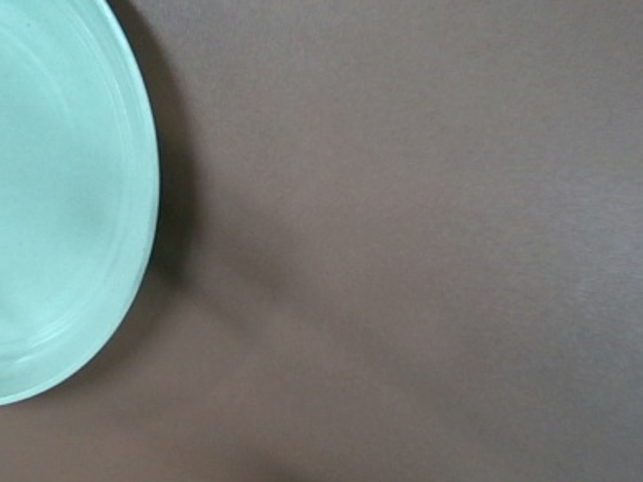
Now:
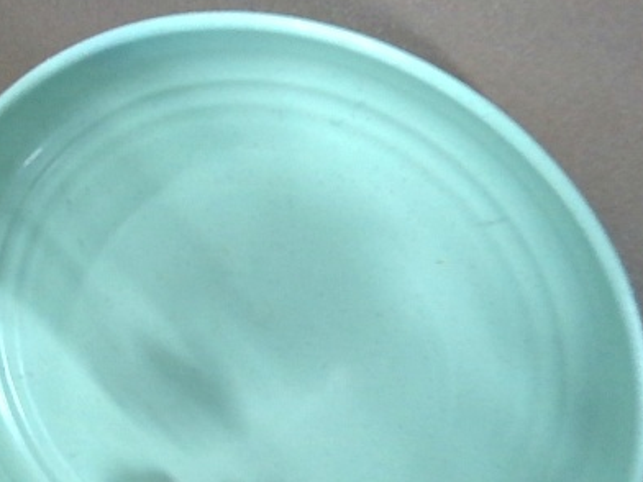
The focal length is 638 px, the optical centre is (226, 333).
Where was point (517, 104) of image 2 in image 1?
out of view
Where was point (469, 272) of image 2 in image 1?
[47, 22]
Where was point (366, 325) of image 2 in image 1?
[7, 88]
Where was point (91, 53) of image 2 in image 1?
out of view
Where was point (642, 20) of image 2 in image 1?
out of view
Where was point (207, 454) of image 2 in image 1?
out of view
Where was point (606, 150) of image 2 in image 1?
out of view
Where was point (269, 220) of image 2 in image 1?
out of view
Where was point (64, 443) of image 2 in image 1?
out of view
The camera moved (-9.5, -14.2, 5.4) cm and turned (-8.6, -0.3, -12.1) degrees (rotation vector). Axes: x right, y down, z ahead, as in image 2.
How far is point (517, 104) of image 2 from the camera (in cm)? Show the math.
Match in image 1: out of view, so can't triangulate
Estimated depth ≈ 14.4 cm
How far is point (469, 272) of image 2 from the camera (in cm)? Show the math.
Match in image 1: (47, 22)
Lens distortion: small
Corrected for the turn = (47, 22) rotated by (8.6, 0.3, 12.1) degrees = (120, -141)
Parallax in y = -141 − 272 = -413 px
Pixels from centre = -141 − 333 = -474 px
Depth = (focal length × move down − pixels from centre × move ahead) / parallax = (638 × (-14.2) − (-474) × 5.4) / (-413) = (-9059.6 − (-2559.6)) / (-413) = -6500 / (-413) = 15.7 cm
